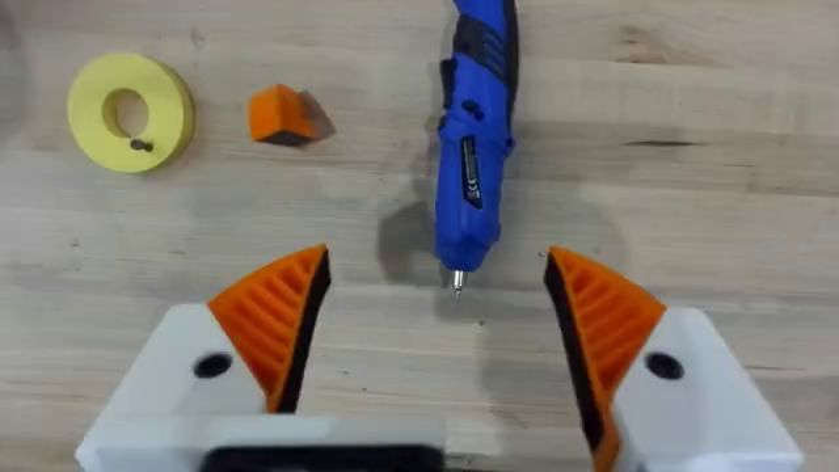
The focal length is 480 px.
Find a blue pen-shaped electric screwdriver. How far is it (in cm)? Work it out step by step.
Position in the image: (479, 72)
Opposite edges: (440, 145), (512, 147)
Size in pixels = √((512 - 440)² + (147 - 145)²) = 72 px
Real size ≈ 5.3 cm
Distance = focal length · real size / size in pixels = 480 · 5.3 / 72 = 35.3 cm
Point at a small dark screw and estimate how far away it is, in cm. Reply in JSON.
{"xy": [140, 144], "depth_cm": 35.6}
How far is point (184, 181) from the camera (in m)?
0.380
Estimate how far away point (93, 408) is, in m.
0.408
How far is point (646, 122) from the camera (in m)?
0.364
